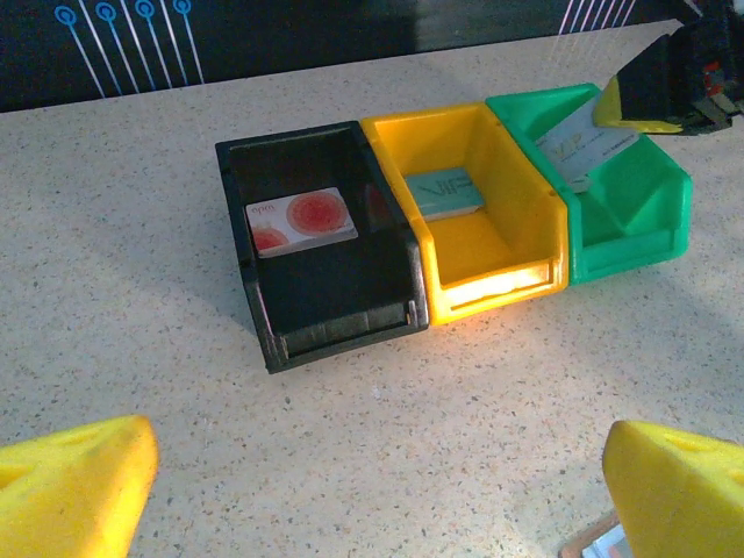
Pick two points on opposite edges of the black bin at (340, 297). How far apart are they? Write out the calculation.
Real size ~ 11.9 cm
Edges: (238, 259), (405, 218)
Size in the image = sqrt((405 - 238)**2 + (259 - 218)**2) = 172 px
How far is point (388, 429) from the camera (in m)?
0.317
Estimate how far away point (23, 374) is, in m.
0.324
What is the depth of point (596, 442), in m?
0.320
